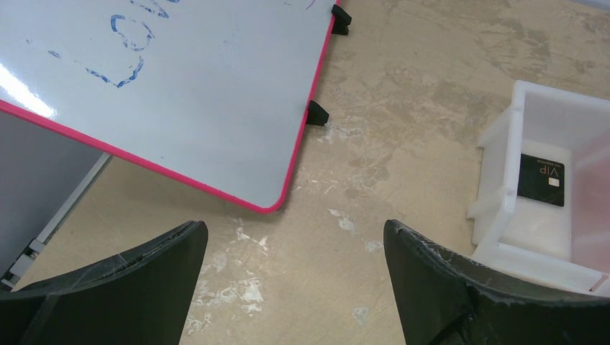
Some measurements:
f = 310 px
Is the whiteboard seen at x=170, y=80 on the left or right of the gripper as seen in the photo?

For alignment with the whiteboard seen at x=170, y=80, the direction of travel is left.

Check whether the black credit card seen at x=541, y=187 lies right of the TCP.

Yes.

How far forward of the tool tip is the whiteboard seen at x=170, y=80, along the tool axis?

Along the tool axis, the whiteboard seen at x=170, y=80 sits beyond the tool tip by 148 mm.

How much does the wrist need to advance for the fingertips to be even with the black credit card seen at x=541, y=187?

Moving straight along its axis, the tool tip reaches the level of the black credit card seen at x=541, y=187 after 138 mm.

